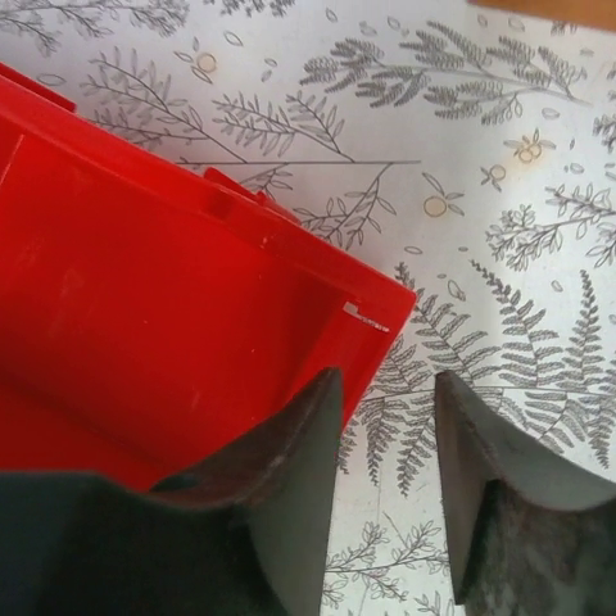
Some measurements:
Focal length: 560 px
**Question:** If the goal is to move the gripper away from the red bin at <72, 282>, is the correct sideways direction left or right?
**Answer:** Right

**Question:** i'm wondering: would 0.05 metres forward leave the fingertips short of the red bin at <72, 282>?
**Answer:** Yes

